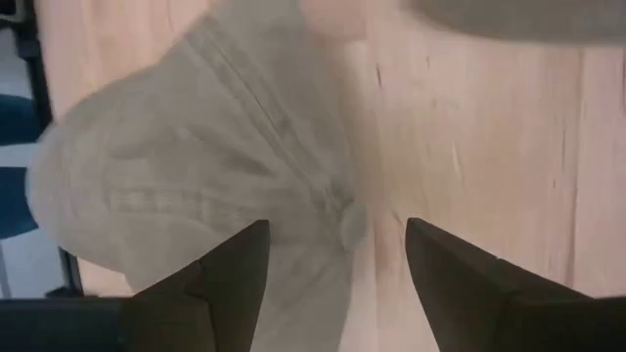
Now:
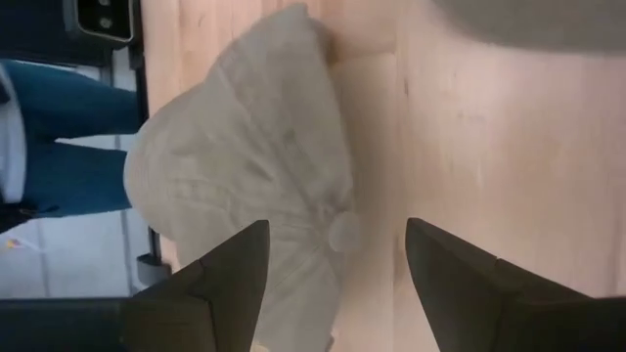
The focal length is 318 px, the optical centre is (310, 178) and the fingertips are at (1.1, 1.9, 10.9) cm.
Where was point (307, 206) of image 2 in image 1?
[315, 200]
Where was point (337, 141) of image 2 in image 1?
[338, 130]
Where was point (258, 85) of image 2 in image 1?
[246, 66]
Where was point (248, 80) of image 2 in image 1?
[233, 61]
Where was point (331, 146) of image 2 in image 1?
[331, 134]
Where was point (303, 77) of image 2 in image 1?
[297, 60]
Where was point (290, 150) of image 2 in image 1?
[286, 139]
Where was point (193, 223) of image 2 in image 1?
[148, 240]
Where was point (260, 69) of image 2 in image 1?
[246, 49]
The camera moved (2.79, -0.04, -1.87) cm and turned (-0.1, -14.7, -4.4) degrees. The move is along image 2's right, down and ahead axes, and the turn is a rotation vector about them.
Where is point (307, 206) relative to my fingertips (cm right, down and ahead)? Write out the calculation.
In image 1: (315, 200)
Lens distortion: small
Corrected for the turn = (315, 200) rotated by (0.1, 14.7, 4.4) degrees = (397, 204)
Disparity in x = 397 - 307 = 90 px
Pixels from centre = 397 - 310 = 87 px
Depth = (focal length * move right - pixels from centre * move ahead) / disparity = (318 * 2.79 - 87 * (-1.87)) / 90 = (887.22 - (-162.69)) / 90 = 1049.91 / 90 = 11.7 cm
Right of the camera = (x - centre x) * depth / focal length = (307 - 310) * 11.7 / 318 = -0.1 cm
Down from the camera = (y - centre y) * depth / focal length = (206 - 178) * 11.7 / 318 = 1.0 cm
From the fingertips = (right, down, depth) - fingertips = (-0.1, 1.0, 11.7) - (1.1, 1.9, 10.9) = (-1.2, -0.9, 0.8) cm
Would the fingertips close on that exact spot? maybe
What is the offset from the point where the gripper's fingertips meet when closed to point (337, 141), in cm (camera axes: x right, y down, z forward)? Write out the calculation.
In image 1: (338, 130)
Lens distortion: small
Corrected for the turn = (338, 130) rotated by (0.1, 14.7, 4.4) degrees = (428, 132)
Disparity in x = 428 - 337 = 91 px
Pixels from centre = 428 - 310 = 118 px
Depth = (focal length * move right - pixels from centre * move ahead) / disparity = (318 * 2.79 - 118 * (-1.87)) / 91 = (887.22 - (-220.66)) / 91 = 1107.88 / 91 = 12.2 cm
Right of the camera = (x - centre x) * depth / focal length = (337 - 310) * 12.2 / 318 = 1.0 cm
Down from the camera = (y - centre y) * depth / focal length = (141 - 178) * 12.2 / 318 = -1.4 cm
From the fingertips = (right, down, depth) - fingertips = (1.0, -1.4, 12.2) - (1.1, 1.9, 10.9) = (-0.1, -3.3, 1.3) cm
Would the fingertips close on that exact spot? no
